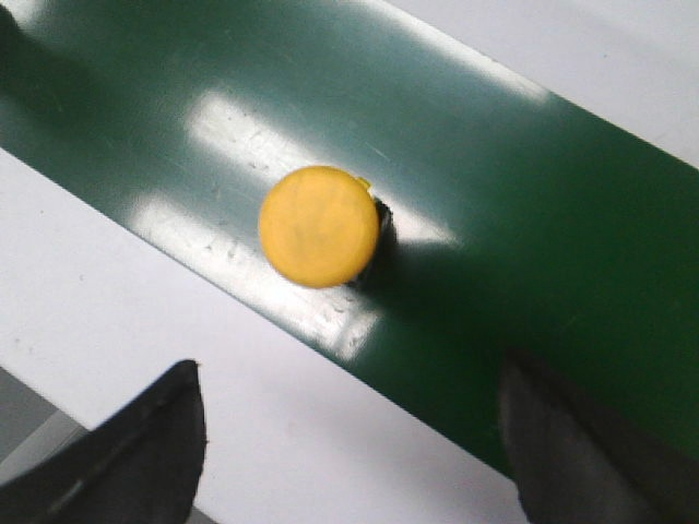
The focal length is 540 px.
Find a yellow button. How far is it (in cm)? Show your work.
Position in the image: (319, 215)
Opposite edges: (318, 166), (318, 287)
Size in pixels = 287 − 166 = 121 px
Actual size ≈ 3.6 cm
Distance from the camera = focal length × actual size / size in pixels = 540 × 3.6 / 121 = 16.1 cm
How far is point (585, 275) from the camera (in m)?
0.223
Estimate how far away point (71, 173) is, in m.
0.260
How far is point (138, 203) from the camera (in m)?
0.255
